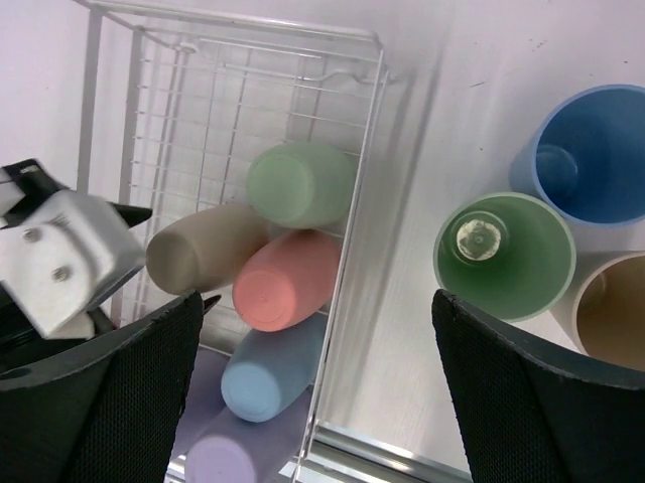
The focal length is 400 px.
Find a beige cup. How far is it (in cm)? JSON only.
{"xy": [200, 254], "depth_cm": 29.9}
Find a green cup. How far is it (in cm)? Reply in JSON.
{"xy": [298, 181], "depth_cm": 27.0}
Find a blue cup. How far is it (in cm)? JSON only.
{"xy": [583, 161], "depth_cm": 34.0}
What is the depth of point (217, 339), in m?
0.46
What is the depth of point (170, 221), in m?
0.46
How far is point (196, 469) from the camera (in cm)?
29.9
